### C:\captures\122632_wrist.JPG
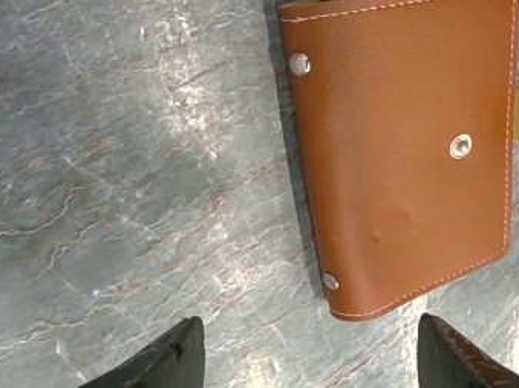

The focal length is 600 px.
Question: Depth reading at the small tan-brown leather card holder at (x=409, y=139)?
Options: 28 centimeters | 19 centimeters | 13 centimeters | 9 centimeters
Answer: 19 centimeters

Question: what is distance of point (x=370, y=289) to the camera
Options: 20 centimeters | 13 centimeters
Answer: 20 centimeters

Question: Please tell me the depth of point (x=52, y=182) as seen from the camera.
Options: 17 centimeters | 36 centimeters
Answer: 17 centimeters

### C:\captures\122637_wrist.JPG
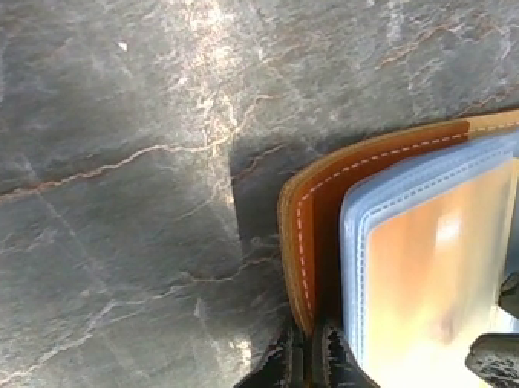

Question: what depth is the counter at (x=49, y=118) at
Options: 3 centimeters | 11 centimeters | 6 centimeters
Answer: 11 centimeters

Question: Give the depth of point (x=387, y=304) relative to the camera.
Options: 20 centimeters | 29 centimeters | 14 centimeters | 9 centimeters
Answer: 14 centimeters

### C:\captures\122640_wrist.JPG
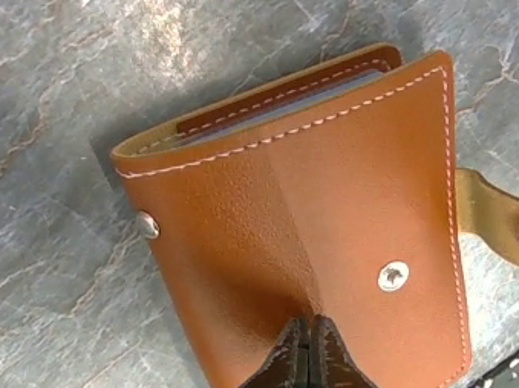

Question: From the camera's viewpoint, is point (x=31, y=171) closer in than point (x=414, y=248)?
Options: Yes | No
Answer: Yes

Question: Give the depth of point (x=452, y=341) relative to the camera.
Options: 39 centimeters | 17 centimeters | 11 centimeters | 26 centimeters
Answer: 17 centimeters

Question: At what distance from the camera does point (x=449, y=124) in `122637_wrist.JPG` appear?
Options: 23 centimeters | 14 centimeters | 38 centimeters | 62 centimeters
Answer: 14 centimeters

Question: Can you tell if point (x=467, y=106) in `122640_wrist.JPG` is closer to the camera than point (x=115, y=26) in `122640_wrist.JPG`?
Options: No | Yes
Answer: No

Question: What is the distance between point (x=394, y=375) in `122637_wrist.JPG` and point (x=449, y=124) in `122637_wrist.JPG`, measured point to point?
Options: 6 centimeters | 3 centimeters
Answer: 6 centimeters

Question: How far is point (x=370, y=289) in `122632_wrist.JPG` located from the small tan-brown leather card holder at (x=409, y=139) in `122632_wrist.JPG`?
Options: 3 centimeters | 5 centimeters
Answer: 5 centimeters

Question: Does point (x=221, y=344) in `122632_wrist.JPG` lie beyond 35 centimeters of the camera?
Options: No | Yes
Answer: No

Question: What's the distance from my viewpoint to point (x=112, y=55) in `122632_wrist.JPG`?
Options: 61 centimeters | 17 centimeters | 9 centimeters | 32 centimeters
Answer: 17 centimeters

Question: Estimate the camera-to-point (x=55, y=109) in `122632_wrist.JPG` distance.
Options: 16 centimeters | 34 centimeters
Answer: 16 centimeters

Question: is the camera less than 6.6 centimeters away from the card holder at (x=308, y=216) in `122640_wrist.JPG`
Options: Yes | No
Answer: No

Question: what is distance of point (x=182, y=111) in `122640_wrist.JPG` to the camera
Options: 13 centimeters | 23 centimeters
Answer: 13 centimeters

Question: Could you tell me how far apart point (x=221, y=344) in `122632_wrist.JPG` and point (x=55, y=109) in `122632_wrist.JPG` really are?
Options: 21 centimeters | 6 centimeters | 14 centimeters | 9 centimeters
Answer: 9 centimeters

